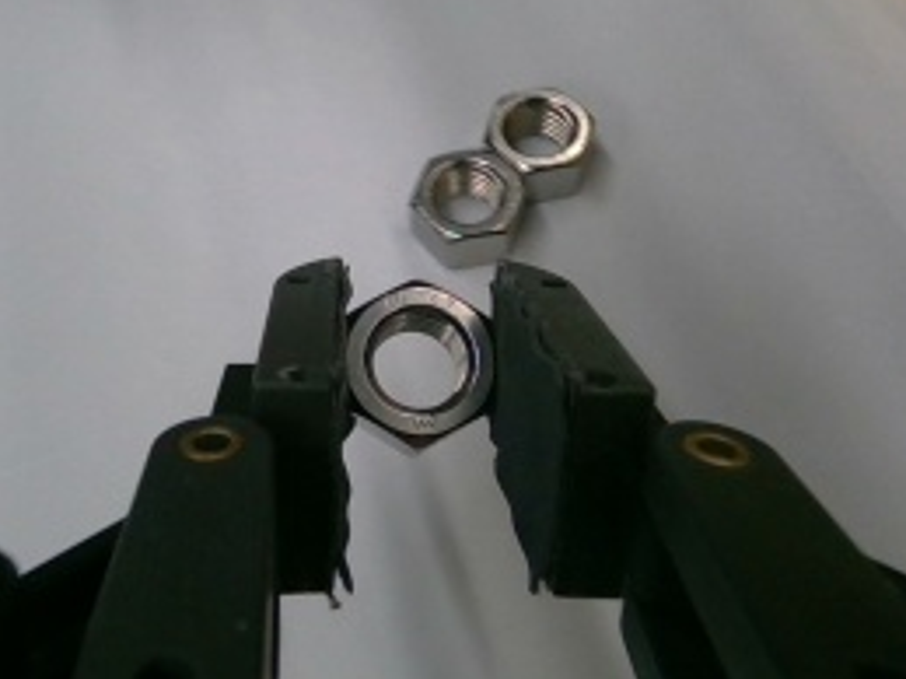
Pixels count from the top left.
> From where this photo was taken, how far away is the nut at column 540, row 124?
159 mm
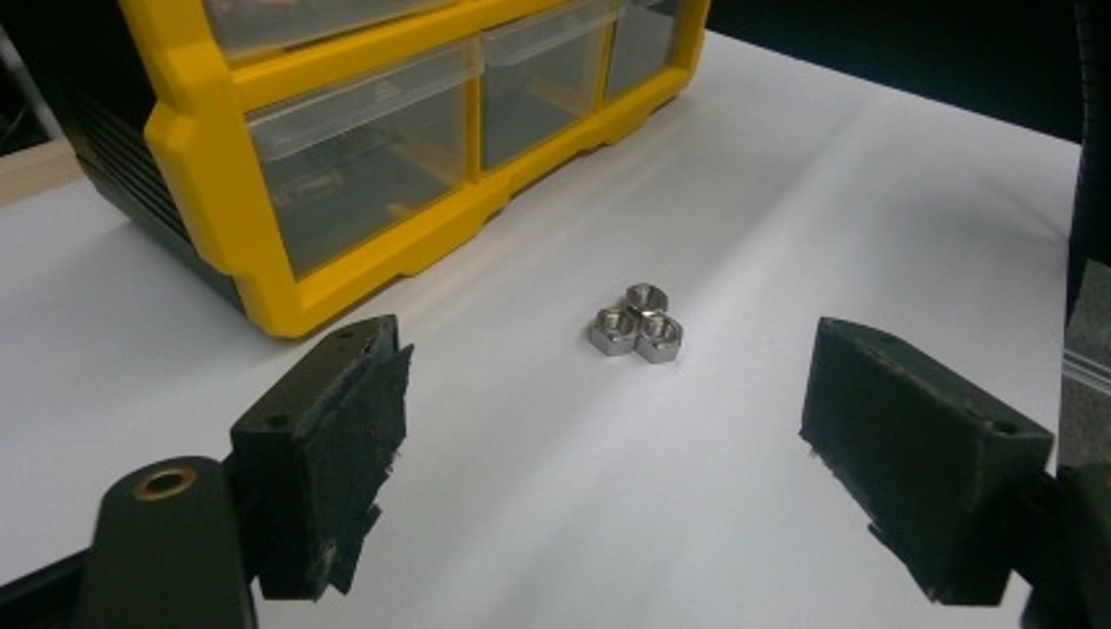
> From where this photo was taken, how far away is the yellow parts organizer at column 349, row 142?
237 mm
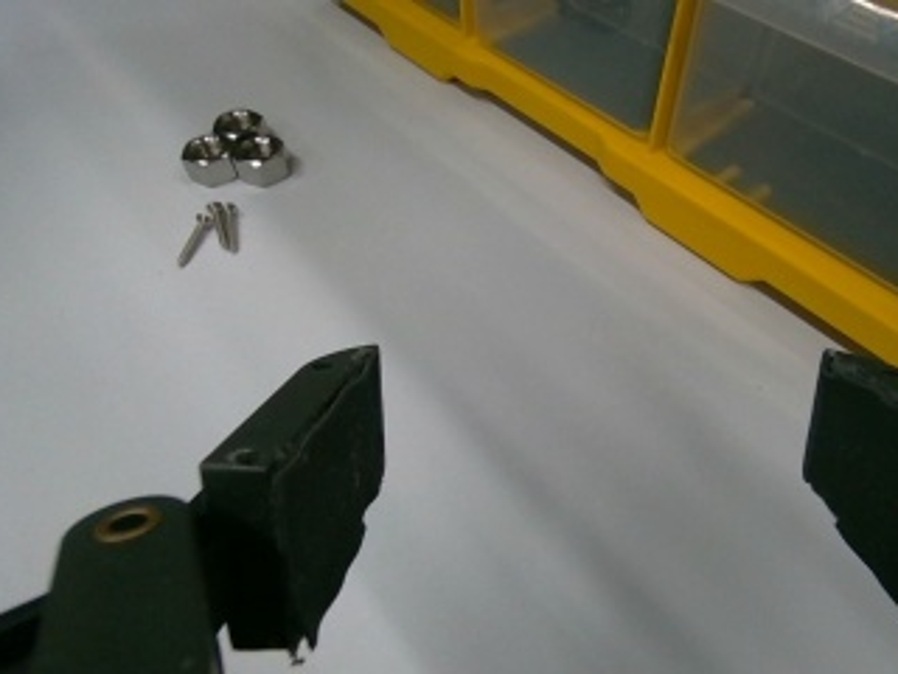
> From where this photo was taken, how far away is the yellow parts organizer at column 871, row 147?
188 mm
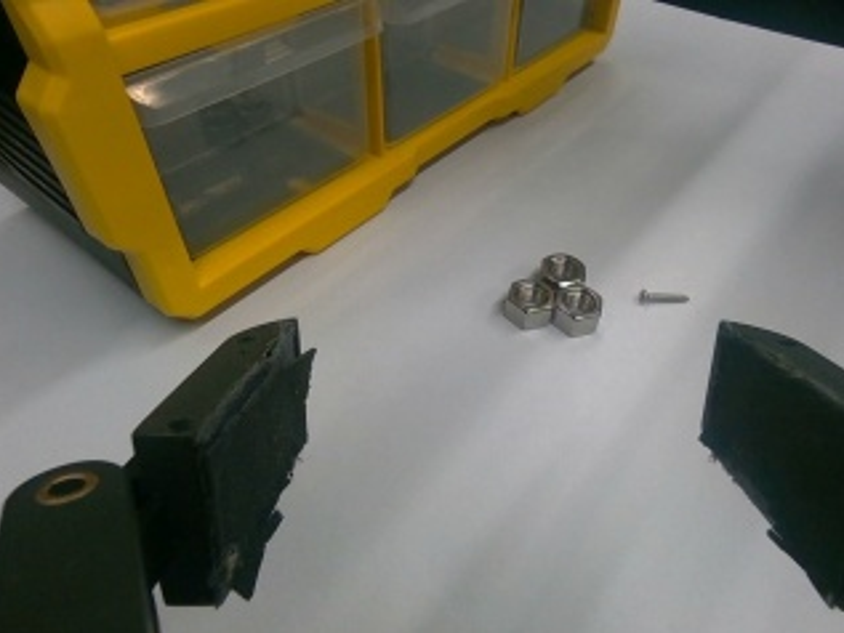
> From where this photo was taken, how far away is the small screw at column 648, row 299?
278 mm
